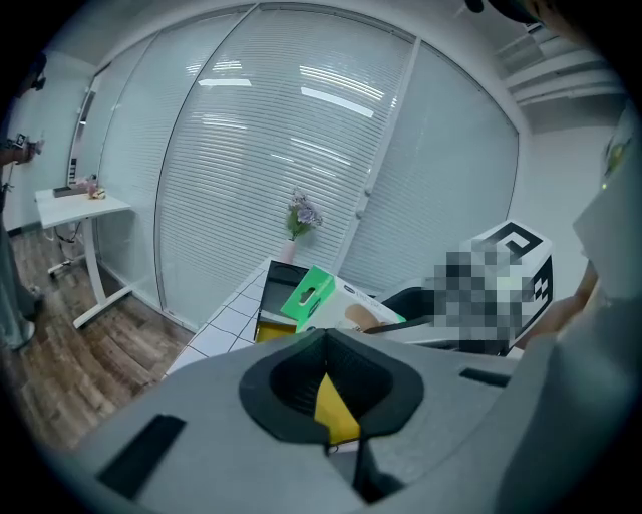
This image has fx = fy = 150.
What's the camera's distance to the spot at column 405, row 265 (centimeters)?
74.4 centimeters

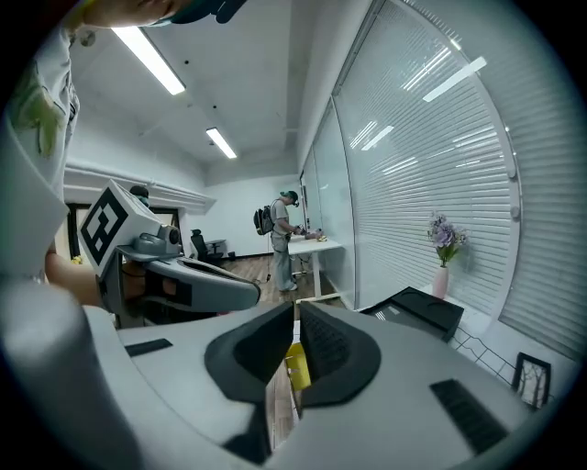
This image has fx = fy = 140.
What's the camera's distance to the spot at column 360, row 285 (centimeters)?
114.6 centimeters

